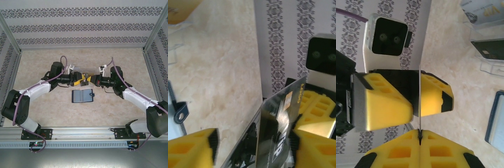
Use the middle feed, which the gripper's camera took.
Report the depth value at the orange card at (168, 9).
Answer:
About 14.3cm.
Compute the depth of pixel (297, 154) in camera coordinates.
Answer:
8.5cm from the camera.
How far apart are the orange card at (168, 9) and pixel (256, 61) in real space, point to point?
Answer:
I'd say 47.7cm.
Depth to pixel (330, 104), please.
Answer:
I'd say 13.4cm.
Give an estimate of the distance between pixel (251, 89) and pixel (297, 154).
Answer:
approx 48.0cm
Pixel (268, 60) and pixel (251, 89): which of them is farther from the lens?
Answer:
The more distant is pixel (268, 60).
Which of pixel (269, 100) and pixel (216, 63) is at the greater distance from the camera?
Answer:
Pixel (216, 63) is deeper.
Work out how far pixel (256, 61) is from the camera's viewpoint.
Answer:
Close to 60.8cm.
